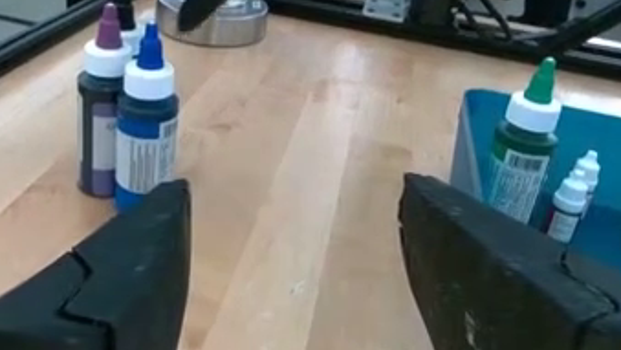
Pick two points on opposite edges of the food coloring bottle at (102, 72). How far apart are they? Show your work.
Actual span ≈ 11.7 cm
Edges: (89, 194), (110, 4)
Span in the image = √((110 - 89)² + (194 - 4)²) = 191 px
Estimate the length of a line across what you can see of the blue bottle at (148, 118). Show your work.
Actual span ≈ 3.2 cm
Edges: (117, 117), (176, 119)
Span in the image = √((176 - 117)² + (119 - 117)²) = 59 px
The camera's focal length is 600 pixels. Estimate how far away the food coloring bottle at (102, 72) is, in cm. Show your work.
Depth = focal length · actual span / span in the image = 600 · 11.7 / 191 = 36.8 cm
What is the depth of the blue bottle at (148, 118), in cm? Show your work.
Depth = focal length · actual span / span in the image = 600 · 3.2 / 59 = 32.5 cm
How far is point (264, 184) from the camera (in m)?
0.402
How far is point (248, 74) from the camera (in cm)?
56.2
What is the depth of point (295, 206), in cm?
38.2
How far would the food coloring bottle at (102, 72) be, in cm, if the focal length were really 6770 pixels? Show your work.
Depth = focal length · actual span / span in the image = 6770 · 11.7 / 191 = 414.7 cm
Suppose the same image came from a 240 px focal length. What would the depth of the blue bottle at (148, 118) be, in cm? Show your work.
Depth = focal length · actual span / span in the image = 240 · 3.2 / 59 = 13.0 cm
